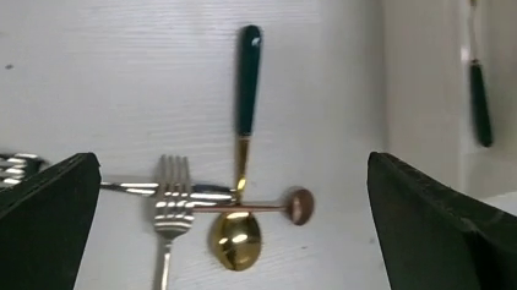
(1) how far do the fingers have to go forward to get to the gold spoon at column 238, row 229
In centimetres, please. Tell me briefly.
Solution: Approx. 7.8 cm.
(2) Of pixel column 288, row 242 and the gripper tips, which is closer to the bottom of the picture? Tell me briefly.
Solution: Pixel column 288, row 242 is nearer the bottom of the picture than the gripper tips.
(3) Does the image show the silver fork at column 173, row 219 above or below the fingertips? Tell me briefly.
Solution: In the image, the silver fork at column 173, row 219 is below the fingertips.
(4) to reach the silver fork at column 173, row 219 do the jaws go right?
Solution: No
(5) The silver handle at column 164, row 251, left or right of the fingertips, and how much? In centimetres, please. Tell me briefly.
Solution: Best guess: 5.5 cm left.
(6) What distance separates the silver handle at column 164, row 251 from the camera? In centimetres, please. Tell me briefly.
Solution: 34.9 cm, roughly.
